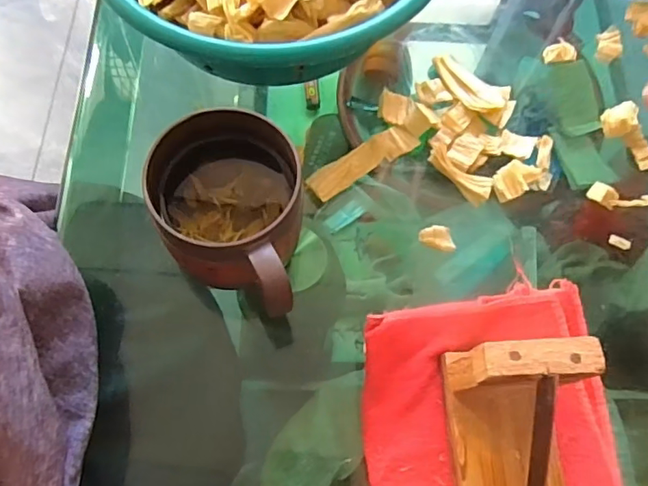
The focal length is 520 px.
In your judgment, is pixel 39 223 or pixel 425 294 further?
pixel 425 294

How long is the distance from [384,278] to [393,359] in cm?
32.3

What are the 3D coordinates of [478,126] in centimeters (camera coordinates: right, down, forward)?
(11.8, -8.9, 42.3)

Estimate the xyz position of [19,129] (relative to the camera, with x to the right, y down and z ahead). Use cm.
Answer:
(-56.9, -20.9, 95.2)

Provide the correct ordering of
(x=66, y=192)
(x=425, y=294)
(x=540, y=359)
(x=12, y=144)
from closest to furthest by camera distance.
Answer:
(x=540, y=359) < (x=66, y=192) < (x=425, y=294) < (x=12, y=144)

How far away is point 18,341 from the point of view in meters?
0.25

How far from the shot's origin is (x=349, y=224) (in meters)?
0.71

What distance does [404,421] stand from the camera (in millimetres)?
327

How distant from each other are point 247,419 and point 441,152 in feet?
1.13

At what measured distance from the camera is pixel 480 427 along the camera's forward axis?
0.31 meters

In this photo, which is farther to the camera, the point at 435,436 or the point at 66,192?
the point at 66,192

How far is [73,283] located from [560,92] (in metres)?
0.64

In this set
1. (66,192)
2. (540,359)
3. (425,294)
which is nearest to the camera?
(540,359)

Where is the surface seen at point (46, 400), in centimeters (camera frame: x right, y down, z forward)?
(-14.3, 8.1, 25.4)

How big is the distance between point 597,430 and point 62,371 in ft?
1.09

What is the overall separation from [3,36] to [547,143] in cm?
105.1

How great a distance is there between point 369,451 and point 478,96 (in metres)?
0.28

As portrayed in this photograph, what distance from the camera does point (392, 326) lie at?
328mm

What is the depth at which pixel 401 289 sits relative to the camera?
2.101 ft

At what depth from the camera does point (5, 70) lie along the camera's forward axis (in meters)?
0.99

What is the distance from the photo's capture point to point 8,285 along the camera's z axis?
261mm

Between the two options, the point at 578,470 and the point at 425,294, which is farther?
the point at 425,294

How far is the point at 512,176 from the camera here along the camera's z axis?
1.316ft
